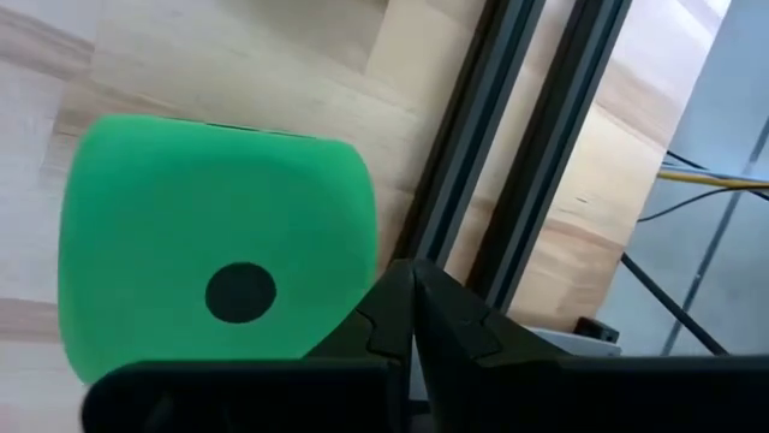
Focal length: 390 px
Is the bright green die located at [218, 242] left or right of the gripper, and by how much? For the bright green die located at [218, 242]: 5.2 centimeters left.
